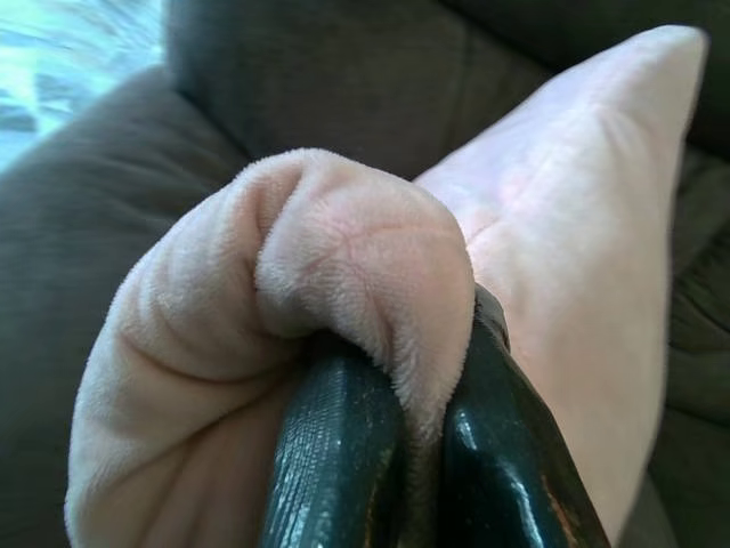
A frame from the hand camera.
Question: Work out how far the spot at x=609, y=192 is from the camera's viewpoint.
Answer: 203 millimeters

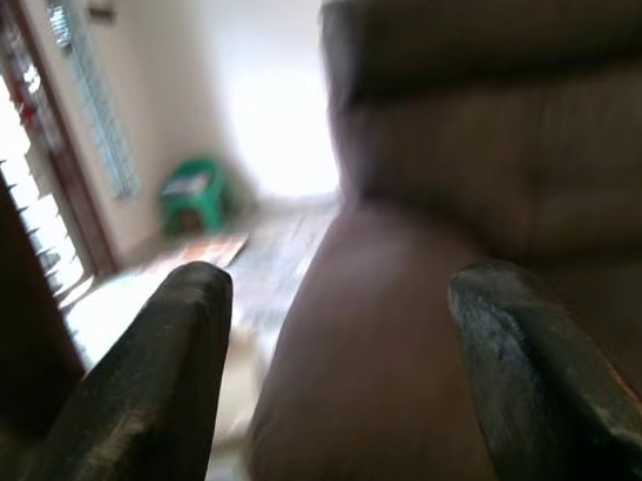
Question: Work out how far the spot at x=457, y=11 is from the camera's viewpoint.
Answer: 789 millimeters

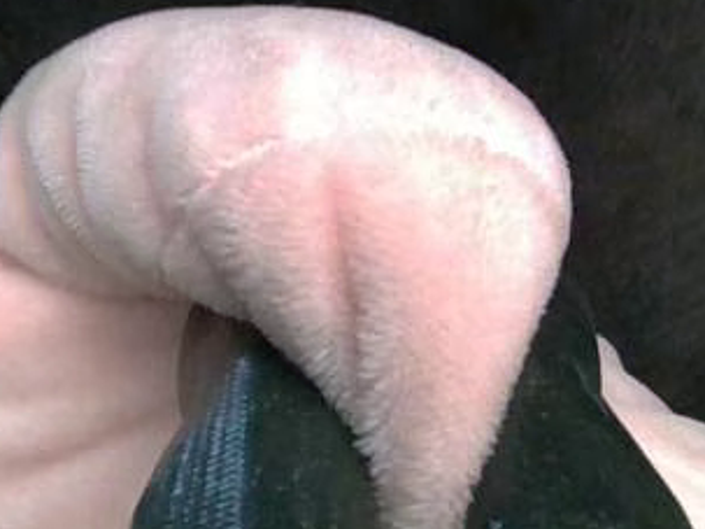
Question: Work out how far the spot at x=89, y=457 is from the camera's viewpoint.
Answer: 114 millimeters

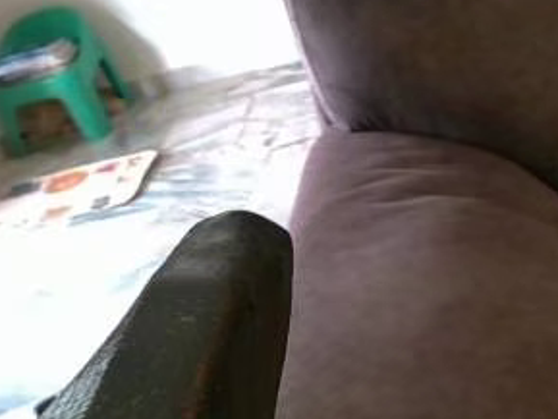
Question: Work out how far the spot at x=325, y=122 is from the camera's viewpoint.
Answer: 877 millimeters

